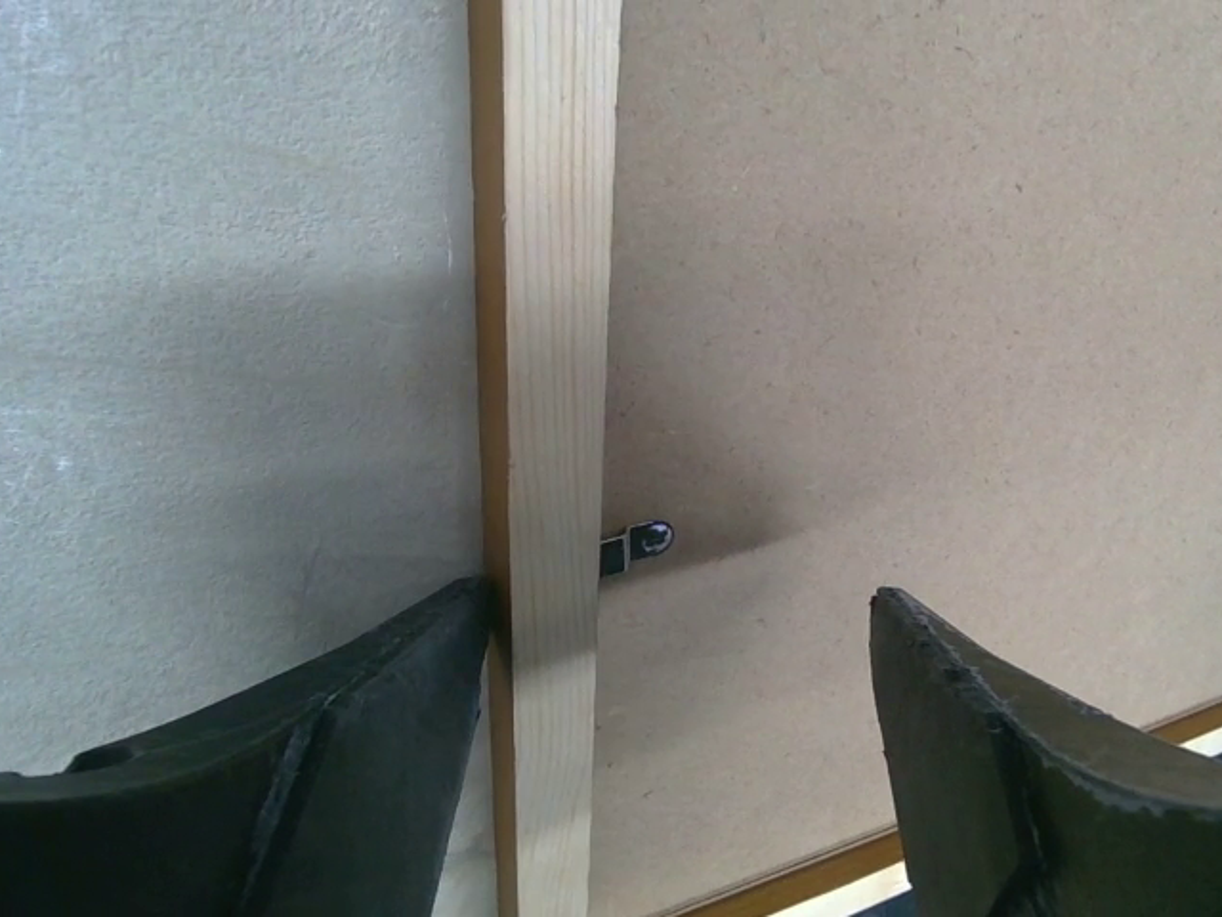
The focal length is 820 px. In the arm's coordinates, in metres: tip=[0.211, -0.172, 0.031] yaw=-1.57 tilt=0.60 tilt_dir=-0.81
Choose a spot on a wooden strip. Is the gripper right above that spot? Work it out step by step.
Wooden strip: at (541, 39)
Spot straight below the gripper: (645, 555)
Offset right in the picture ≈ -0.017 m
Offset up in the picture ≈ 0.089 m
Picture right, in the arm's axes = (cos(yaw), sin(yaw)) = (cos(-1.57), sin(-1.57)) = (0.001, -1.000)
Picture up, in the arm's axes = (-sin(yaw), cos(yaw)) = (1.000, 0.001)
Move = offset right × picture right + offset up × picture up = -0.017 × (0.001, -1.000) + 0.089 × (1.000, 0.001) = (0.089, 0.017) m
New position = tip + move = (0.211, -0.172) + (0.089, 0.017) = (0.300, -0.155) m
Distance to move = √(0.089² + 0.017²) = 0.091 m
Lined up (within 0.02 m)? 0.091 ≥ 0.02, so no
